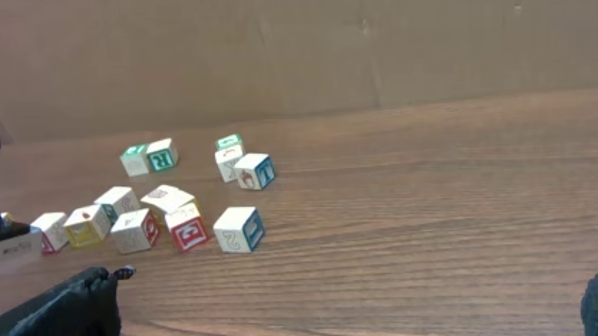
As the crow flies, the lettered cube at pixel column 185, row 220 to the football cube at pixel column 86, row 226 is 126mm.
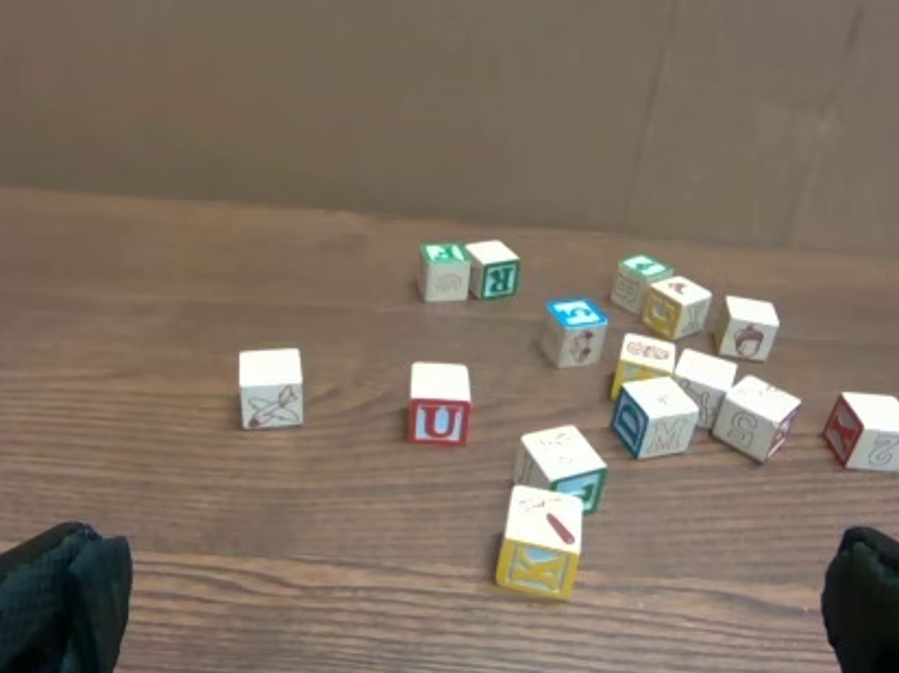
As the crow flies, the blue-faced cube at pixel column 560, row 465 to the smooth wooden cube at pixel column 268, row 366 is 151mm.
